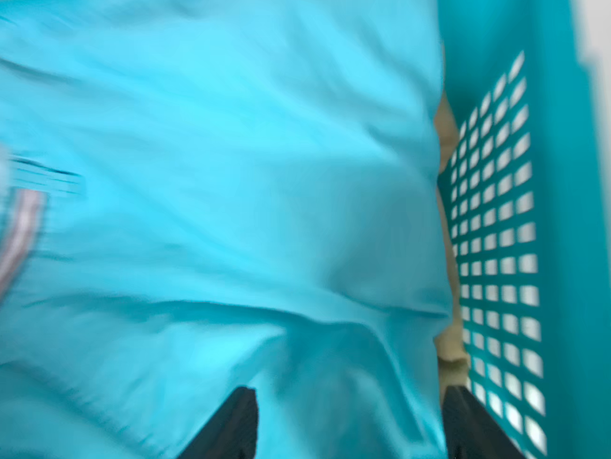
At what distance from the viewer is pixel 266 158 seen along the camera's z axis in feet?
0.430

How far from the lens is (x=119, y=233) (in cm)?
16.5

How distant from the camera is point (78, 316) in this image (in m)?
0.175

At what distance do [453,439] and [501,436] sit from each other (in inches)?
0.88

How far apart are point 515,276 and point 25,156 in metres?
0.232

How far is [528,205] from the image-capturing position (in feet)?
0.347

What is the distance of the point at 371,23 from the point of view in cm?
11.4

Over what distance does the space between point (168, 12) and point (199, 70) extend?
1.00 inches

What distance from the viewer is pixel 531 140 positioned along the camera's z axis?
103mm

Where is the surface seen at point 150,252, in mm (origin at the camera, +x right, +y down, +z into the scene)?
(-70, 10, 158)

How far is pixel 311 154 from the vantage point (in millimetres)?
128

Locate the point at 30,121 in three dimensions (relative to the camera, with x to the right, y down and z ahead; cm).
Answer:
(-13.0, -4.8, 16.9)

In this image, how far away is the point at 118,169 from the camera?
0.156m

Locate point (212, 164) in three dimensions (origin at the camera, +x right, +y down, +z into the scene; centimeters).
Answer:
(-3.7, -2.5, 13.7)

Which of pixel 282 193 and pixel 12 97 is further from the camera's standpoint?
pixel 12 97

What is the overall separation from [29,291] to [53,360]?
1.40 inches

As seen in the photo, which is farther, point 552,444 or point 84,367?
point 84,367

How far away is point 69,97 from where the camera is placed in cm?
16.0

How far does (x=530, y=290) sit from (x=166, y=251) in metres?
0.152

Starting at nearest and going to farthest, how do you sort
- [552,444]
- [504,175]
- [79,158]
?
[552,444], [504,175], [79,158]

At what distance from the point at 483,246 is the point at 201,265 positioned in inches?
4.98

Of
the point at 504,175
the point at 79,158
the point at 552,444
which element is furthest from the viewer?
the point at 79,158

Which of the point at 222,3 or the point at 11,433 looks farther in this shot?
the point at 11,433
